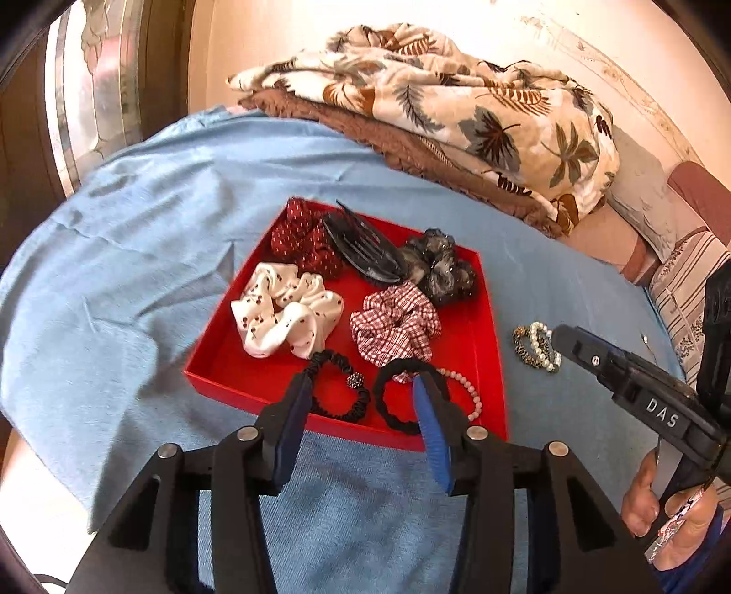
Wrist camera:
[INFO] the surface at <259, 145> distance from the surface at <354, 533>: 57.8 cm
[INFO] the surface at <455, 110> or the surface at <291, 92> in front: the surface at <455, 110>
[INFO] distance from the surface at <455, 110> to the surface at <352, 261>: 39.6 cm
[INFO] 3D dist the surface at <471, 157> to the surface at <301, 145>: 33.0 cm
[INFO] the surface at <259, 145> range from camera: 44.3 cm
[INFO] the surface at <352, 261> z-depth: 26.8 cm
[INFO] the surface at <301, 145> distance from lens: 46.8 cm
